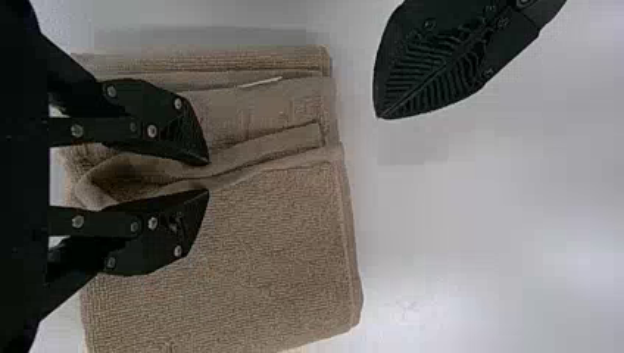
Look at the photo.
Query: depth from camera for pixel column 220, row 21
In millimetres, please.
Result: approximately 221 mm
Query: Between pixel column 193, row 281 and the smooth square panel at column 249, row 256, what's the distance (millimetres)?
Result: approximately 39 mm
Query: Is pixel column 193, row 281 nearer than 100 mm to the camera or not? True or false?
Result: false
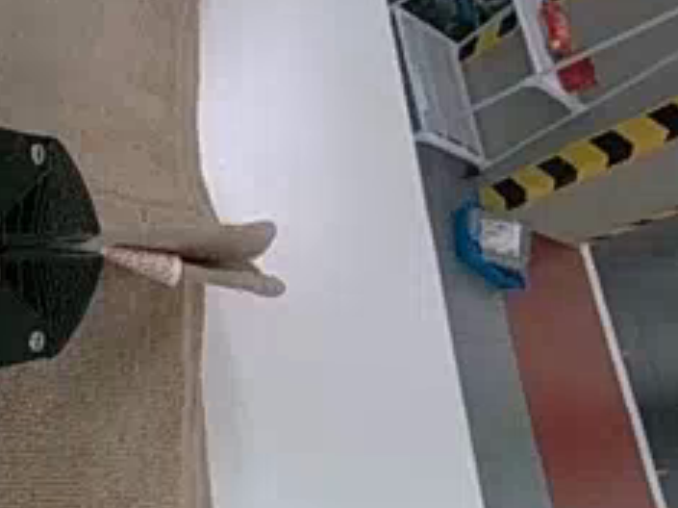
Query: depth from camera for pixel column 90, row 157
In millimetres, please.
Result: approximately 263 mm
Query: Between pixel column 336, row 385 and pixel column 667, row 443, what's the distance (millimetres)?
Result: approximately 3106 mm
Query: Is pixel column 168, row 163 nearer than 600 mm to the camera or not? True or false?
Result: true
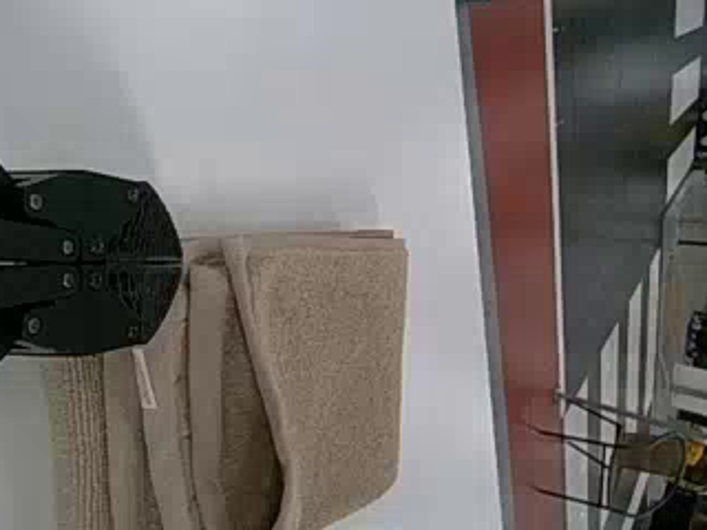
Query: depth from camera for pixel column 414, row 294
In millimetres, please.
Result: approximately 414 mm
Query: Between pixel column 555, row 281 and pixel column 498, row 27, what's the distance (millimetres)?
Result: approximately 1687 mm
Query: Is pixel column 555, row 281 nearer than 2200 mm to the camera or not? True or false?
Result: false
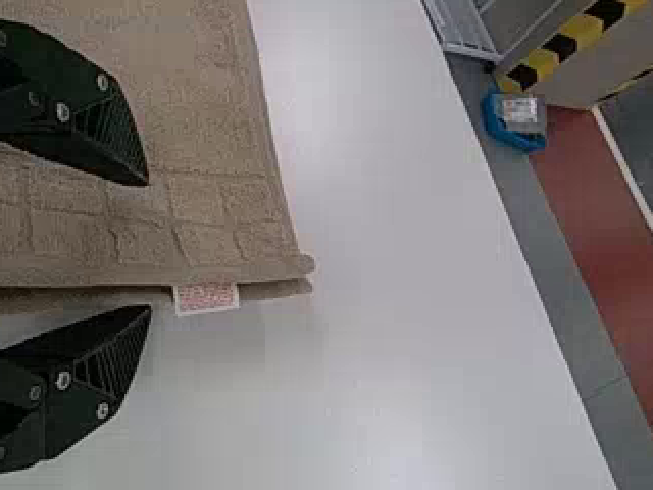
Query: depth from camera for pixel column 574, row 215
In millimetres, please.
Result: approximately 2096 mm
Query: Between the small white tag at column 205, row 297 and the towel at column 72, row 215, what's the distance (millimetres)?
Result: approximately 67 mm
Query: Is the towel at column 72, row 215 nearer than 400 mm to the camera or not? True or false?
Result: true
